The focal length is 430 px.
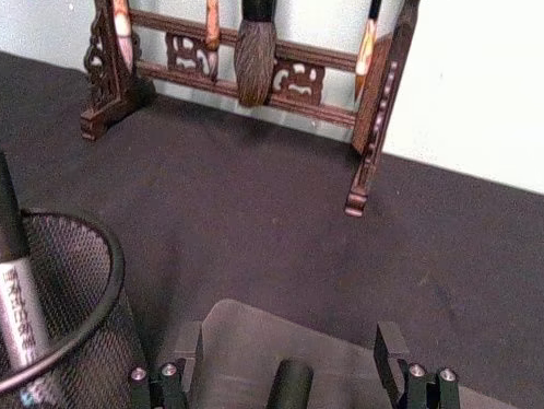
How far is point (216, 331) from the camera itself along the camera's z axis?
0.253 metres

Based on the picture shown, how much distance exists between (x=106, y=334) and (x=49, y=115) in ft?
1.107

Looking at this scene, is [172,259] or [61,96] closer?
[172,259]

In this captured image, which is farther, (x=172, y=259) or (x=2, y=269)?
(x=172, y=259)

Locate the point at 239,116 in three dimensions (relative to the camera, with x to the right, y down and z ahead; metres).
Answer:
(-0.033, -0.091, 0.444)

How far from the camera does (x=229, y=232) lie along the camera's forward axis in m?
0.315

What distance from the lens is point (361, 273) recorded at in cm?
29.3

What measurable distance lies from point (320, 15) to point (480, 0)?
0.399 ft

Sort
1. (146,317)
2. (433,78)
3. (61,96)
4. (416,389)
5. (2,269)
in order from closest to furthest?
(416,389), (2,269), (146,317), (433,78), (61,96)

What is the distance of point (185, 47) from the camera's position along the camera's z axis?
14.34 inches

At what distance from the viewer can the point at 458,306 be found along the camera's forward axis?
276 mm

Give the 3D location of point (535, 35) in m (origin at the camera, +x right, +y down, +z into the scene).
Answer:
(0.191, -0.122, 0.308)

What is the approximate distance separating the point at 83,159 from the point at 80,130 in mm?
50

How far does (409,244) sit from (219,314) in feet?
0.488

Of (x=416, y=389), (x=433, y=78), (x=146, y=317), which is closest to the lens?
(x=416, y=389)

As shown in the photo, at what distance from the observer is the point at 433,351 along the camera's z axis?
251 mm

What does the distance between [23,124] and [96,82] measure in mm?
92

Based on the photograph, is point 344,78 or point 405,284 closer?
point 405,284

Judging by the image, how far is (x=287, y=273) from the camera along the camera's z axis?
0.289m

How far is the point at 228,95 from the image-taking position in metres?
0.367

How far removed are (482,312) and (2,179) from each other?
27.5cm

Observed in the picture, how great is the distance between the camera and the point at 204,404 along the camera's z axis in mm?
220

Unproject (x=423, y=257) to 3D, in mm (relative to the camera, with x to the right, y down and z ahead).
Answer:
(108, 38, 307)
